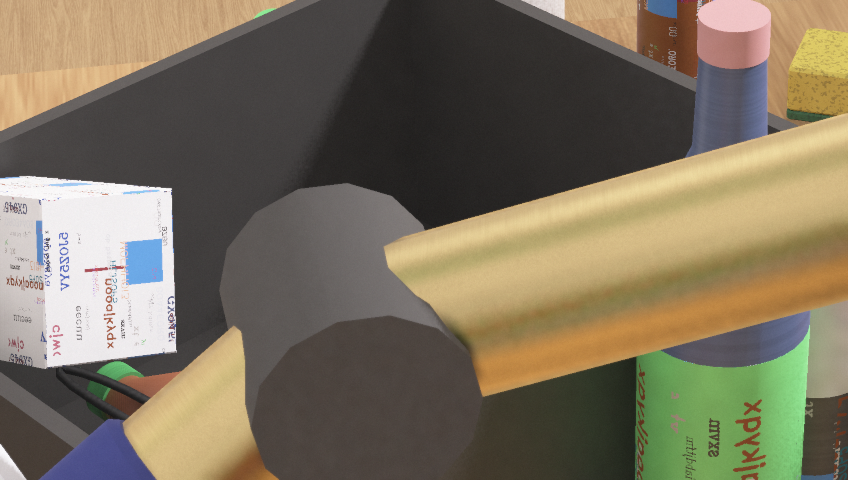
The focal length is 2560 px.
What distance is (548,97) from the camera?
1.353m

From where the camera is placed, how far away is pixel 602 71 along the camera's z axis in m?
1.312

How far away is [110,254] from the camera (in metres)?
1.138

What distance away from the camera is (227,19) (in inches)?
133.62

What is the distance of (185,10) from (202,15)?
0.029m

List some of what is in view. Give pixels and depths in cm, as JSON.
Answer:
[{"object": "box", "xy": [84, 272], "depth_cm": 113.0}]

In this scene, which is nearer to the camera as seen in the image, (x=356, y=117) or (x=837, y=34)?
(x=356, y=117)

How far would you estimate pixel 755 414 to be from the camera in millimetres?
1119

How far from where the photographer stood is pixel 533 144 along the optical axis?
4.523ft

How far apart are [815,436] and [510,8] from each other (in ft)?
0.967

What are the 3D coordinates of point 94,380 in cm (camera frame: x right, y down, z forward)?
(-16.2, 6.9, 125.7)

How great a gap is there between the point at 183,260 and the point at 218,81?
10.1cm

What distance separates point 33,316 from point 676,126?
350 mm

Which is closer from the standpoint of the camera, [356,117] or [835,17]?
[356,117]

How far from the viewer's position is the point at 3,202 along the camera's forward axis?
1.139 m

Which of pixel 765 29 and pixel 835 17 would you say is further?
pixel 835 17

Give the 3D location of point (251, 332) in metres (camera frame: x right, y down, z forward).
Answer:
(-0.053, 0.028, 0.786)

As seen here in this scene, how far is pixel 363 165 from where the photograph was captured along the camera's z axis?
1.435m
